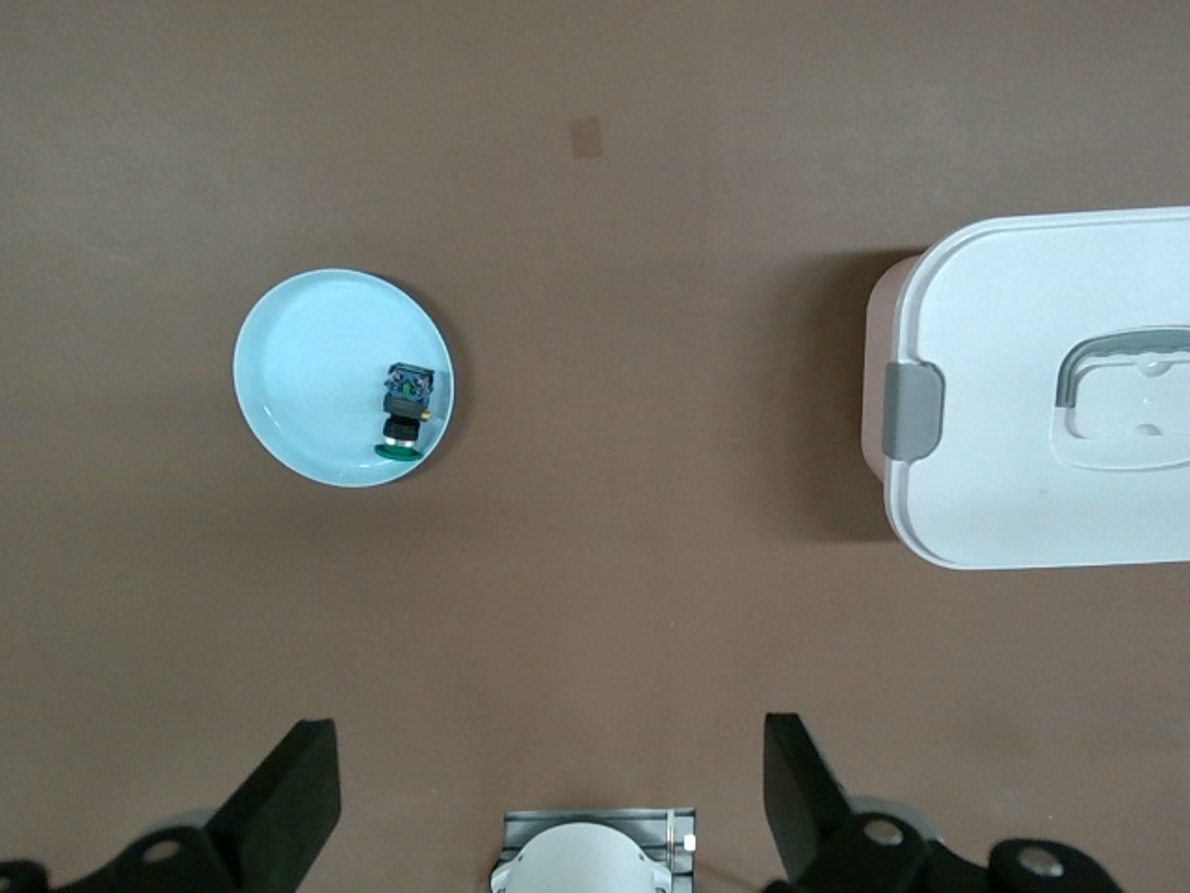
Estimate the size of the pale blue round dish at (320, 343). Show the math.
Physical span ≈ 18.4 cm
Opposite edges: (235, 378), (452, 378)
Span in pixels = 452 − 235 = 217 px
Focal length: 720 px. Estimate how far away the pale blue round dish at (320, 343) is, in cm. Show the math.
Depth = focal length × physical span / span in pixels = 720 × 18.4 / 217 = 61.1 cm
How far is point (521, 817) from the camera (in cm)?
73.7
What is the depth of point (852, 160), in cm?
57.0
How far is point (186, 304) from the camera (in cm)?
60.2
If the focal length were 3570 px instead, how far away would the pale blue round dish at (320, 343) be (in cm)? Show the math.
Depth = focal length × physical span / span in pixels = 3570 × 18.4 / 217 = 302.7 cm
